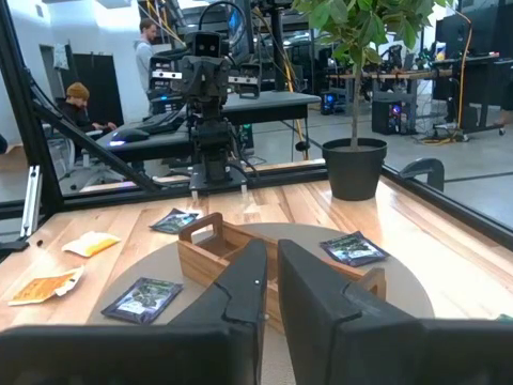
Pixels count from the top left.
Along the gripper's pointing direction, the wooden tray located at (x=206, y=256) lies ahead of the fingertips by twenty-six centimetres.
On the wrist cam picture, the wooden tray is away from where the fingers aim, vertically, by sixteen centimetres down.
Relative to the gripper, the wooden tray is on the left.
